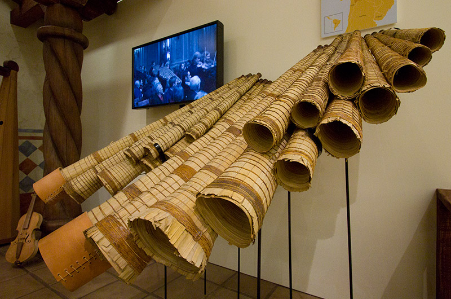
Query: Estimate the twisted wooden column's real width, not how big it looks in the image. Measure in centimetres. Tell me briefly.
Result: Close to 32.4 centimetres.
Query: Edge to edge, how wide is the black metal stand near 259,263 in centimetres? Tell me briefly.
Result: Around 1.5 centimetres across.
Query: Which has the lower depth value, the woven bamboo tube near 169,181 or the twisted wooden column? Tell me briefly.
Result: Should be the woven bamboo tube.
